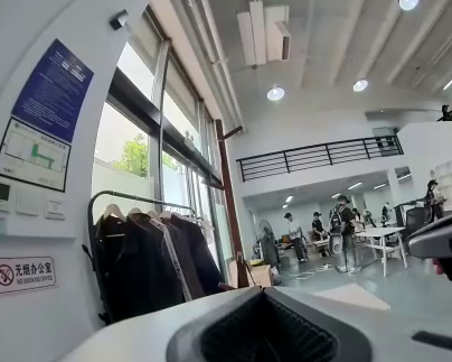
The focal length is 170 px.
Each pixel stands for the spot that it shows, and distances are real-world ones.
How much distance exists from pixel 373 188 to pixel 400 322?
22.360ft

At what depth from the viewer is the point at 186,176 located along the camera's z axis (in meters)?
2.55

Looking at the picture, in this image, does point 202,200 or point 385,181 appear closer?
point 202,200

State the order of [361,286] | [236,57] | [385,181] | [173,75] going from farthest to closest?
[385,181], [236,57], [173,75], [361,286]

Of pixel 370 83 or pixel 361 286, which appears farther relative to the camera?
pixel 370 83

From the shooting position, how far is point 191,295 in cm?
72.4

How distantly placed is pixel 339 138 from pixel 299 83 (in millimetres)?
2230

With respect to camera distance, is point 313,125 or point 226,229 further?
point 313,125

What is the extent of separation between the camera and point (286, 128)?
17.556 feet

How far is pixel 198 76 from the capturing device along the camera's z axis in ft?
11.33

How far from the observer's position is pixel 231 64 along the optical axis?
4.12m

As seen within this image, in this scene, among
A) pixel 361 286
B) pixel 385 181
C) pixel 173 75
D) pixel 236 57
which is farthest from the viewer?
pixel 385 181

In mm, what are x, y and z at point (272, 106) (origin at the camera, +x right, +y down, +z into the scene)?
(1538, -2664, 5619)

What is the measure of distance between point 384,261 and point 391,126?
18.159 ft

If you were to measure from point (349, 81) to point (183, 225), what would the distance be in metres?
7.08

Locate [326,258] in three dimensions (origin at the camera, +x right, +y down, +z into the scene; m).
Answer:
(2.653, 2.052, 3.706)

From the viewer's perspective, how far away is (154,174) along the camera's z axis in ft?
5.80

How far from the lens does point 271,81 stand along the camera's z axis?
16.079ft

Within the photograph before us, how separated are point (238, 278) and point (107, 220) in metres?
0.67

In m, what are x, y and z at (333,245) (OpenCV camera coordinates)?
(2.093, 1.247, 2.709)

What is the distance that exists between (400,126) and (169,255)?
795.3cm

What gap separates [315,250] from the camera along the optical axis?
405.6 centimetres

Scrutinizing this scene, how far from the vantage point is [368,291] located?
149.0 cm
